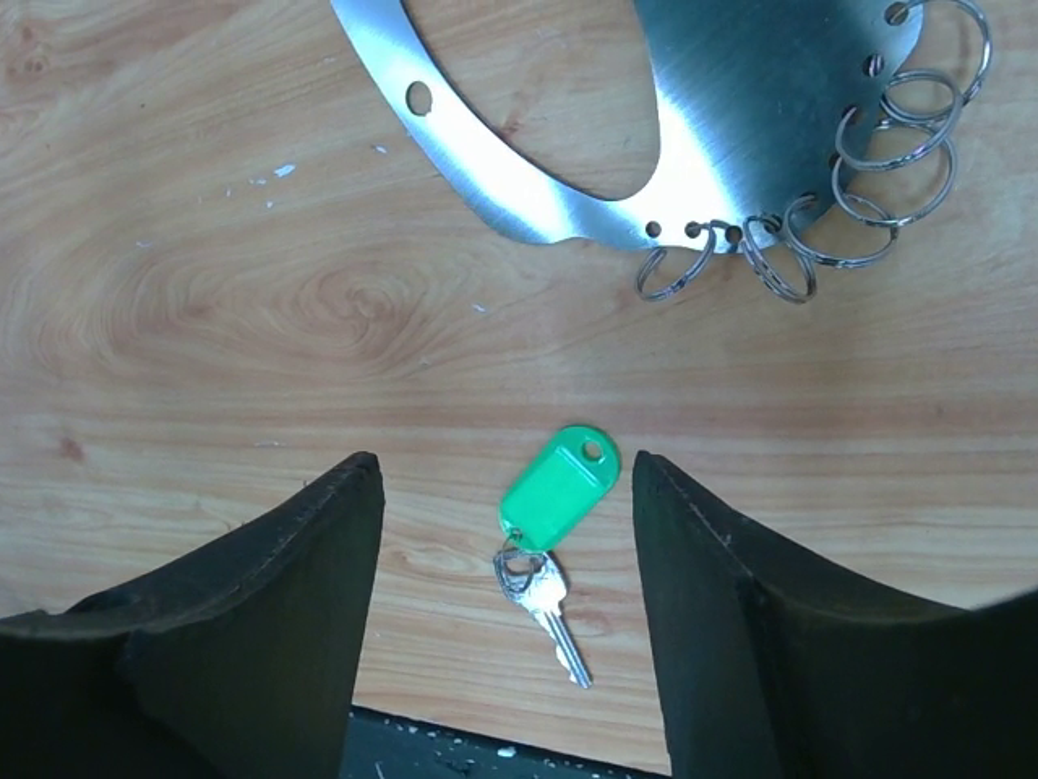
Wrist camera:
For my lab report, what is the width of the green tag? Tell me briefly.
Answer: Approximately 2.2cm.
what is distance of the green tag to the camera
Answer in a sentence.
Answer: It's roughly 20.2cm from the lens.
